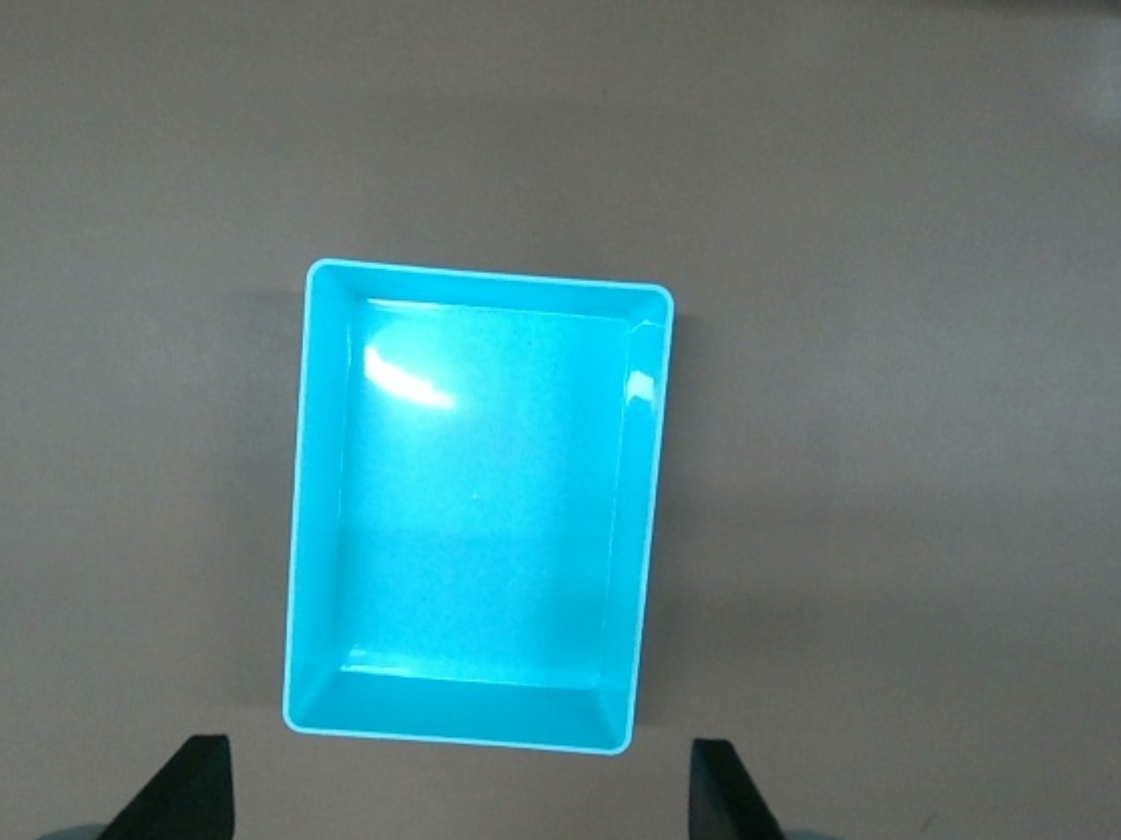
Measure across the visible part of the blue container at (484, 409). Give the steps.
True size ≈ 24.7 cm
Opposite edges: (296, 494), (650, 522)
Size in the image = √((650 - 296)² + (522 - 494)²) = 355 px
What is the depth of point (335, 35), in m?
0.586
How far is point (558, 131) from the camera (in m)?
0.595
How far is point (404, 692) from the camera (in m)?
0.605
